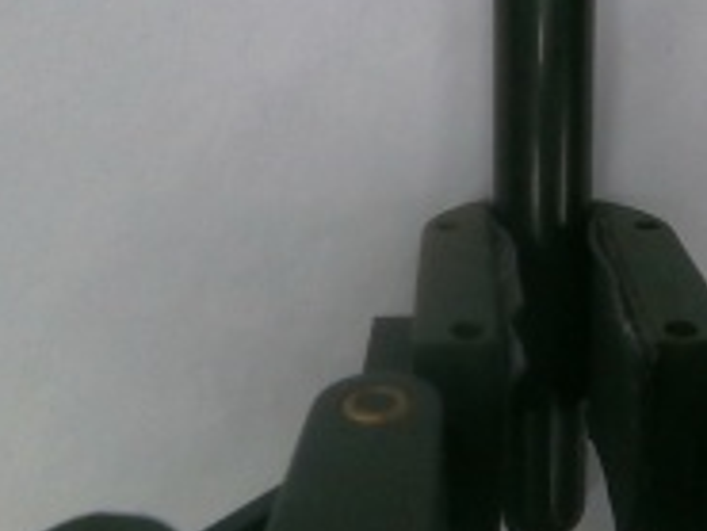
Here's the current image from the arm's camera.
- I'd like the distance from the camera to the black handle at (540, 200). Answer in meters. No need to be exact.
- I'd say 0.08m.
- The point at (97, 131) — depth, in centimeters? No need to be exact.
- Roughly 11cm from the viewpoint.
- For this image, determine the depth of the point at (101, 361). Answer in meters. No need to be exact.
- About 0.11m from the camera.
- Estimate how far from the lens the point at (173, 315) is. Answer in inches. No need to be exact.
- 4in from the camera.
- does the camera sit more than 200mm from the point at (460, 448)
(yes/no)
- No
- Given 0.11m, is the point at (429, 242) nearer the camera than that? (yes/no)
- Yes
